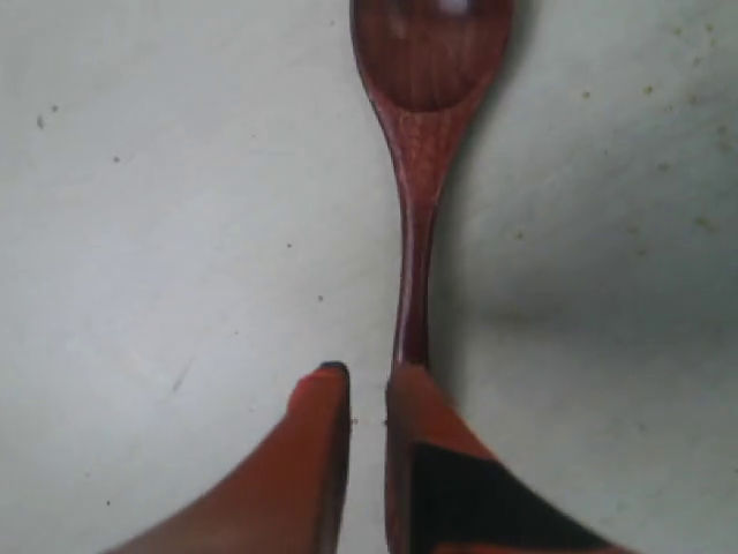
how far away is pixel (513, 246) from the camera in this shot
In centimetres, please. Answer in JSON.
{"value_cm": 15.4}
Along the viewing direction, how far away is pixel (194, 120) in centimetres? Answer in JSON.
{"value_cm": 16.1}
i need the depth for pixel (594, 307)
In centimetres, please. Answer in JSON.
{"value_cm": 15.3}
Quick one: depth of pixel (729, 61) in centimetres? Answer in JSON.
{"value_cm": 14.2}
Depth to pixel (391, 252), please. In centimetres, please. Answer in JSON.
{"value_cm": 15.8}
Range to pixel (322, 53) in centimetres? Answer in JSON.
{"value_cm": 15.4}
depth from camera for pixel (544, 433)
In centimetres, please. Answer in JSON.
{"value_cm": 15.9}
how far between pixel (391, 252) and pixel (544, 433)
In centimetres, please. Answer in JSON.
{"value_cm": 6.6}
